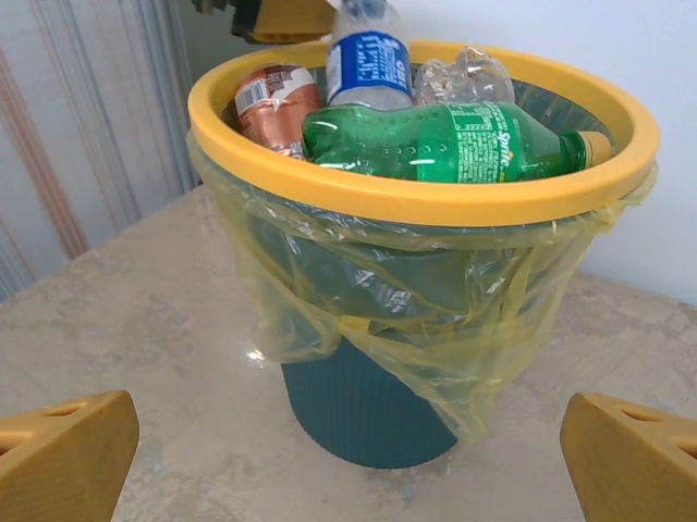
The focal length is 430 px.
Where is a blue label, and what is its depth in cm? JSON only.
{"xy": [368, 59], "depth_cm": 27.1}
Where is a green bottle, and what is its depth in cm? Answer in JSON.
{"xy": [490, 141], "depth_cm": 19.1}
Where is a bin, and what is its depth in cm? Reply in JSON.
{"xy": [405, 296], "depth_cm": 21.5}
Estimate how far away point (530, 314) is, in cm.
24.1
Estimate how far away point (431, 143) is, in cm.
19.2
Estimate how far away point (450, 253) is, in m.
0.198
